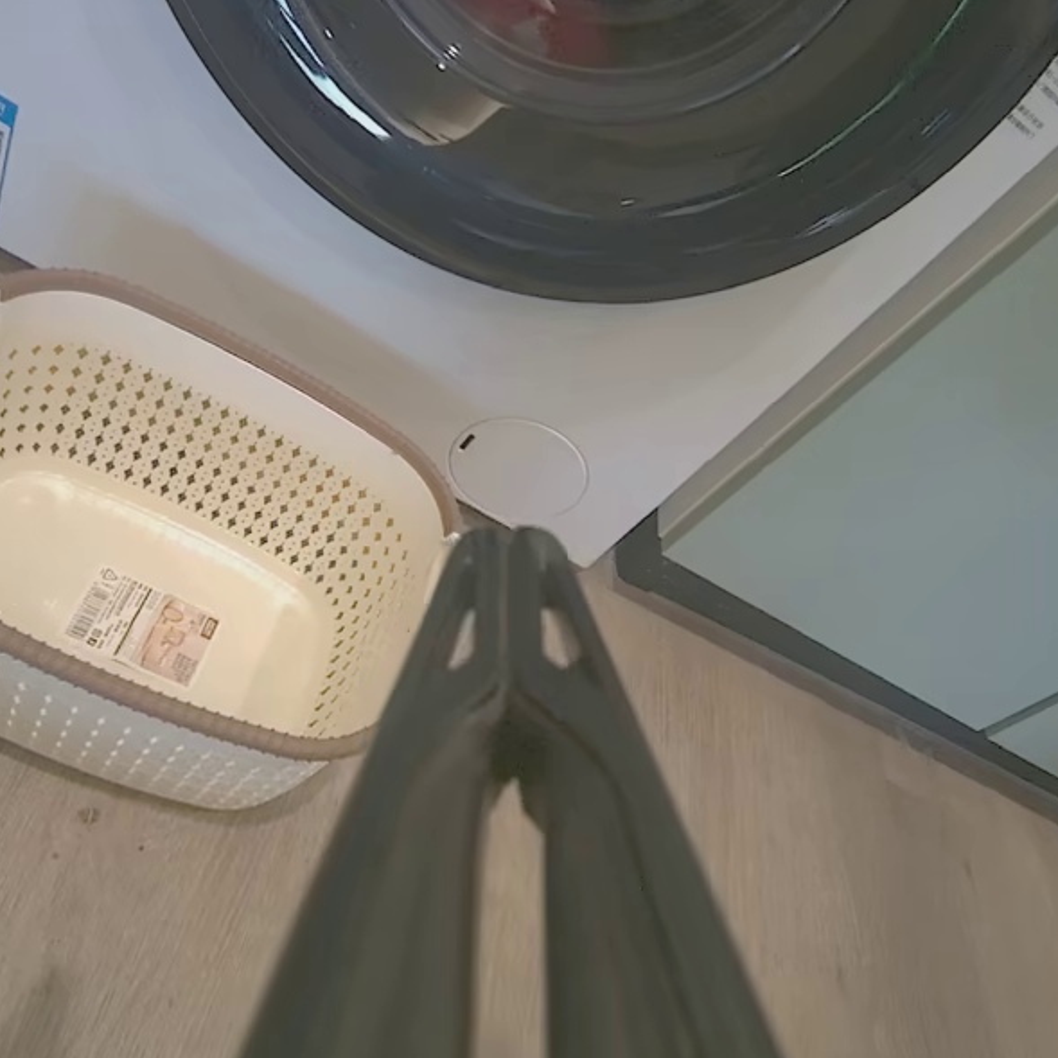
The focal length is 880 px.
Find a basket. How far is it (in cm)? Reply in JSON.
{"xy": [144, 421], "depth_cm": 56.5}
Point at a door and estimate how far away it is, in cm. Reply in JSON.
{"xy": [647, 223], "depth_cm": 50.6}
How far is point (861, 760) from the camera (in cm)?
87.3
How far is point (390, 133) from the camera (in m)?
0.498
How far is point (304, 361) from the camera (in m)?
0.662
